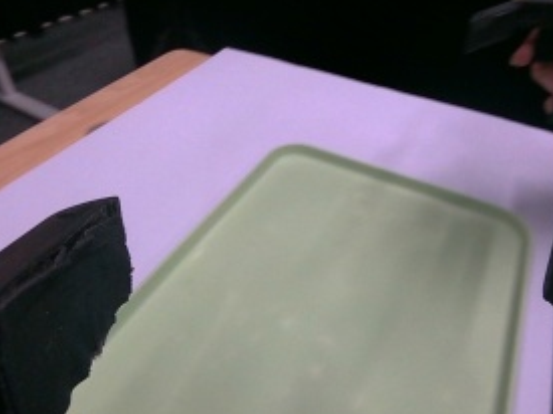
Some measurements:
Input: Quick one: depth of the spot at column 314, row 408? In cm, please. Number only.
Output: 28.1
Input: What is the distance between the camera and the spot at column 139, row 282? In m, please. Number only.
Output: 0.356
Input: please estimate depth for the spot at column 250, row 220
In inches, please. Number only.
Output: 16.1
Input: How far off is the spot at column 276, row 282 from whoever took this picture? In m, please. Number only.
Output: 0.355
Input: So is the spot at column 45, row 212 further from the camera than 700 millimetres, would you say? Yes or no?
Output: No
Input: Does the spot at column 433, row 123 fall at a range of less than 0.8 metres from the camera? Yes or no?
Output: Yes
